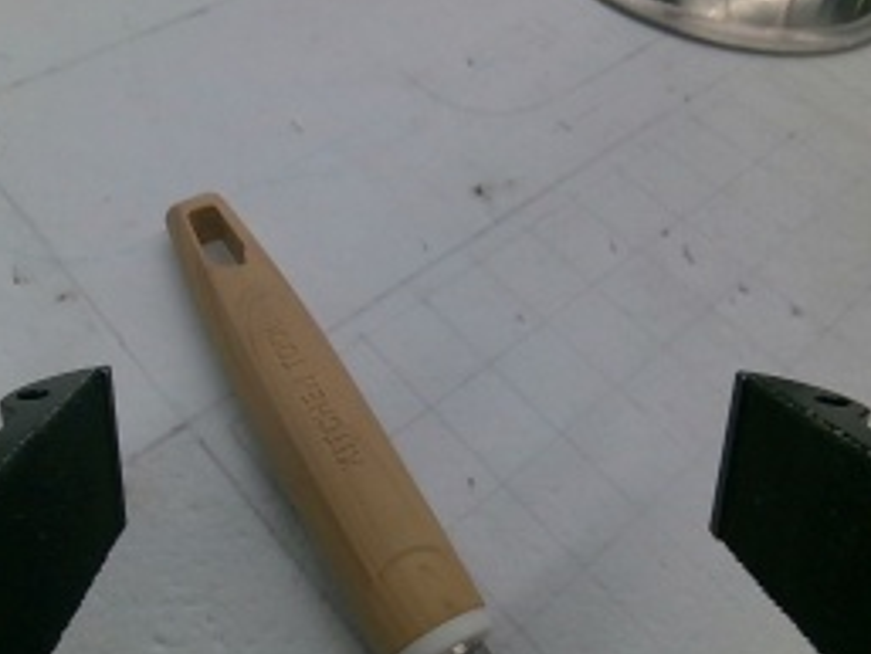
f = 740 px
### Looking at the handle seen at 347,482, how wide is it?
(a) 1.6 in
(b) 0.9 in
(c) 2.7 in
b

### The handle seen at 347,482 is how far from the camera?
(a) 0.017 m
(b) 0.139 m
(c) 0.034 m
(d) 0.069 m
b

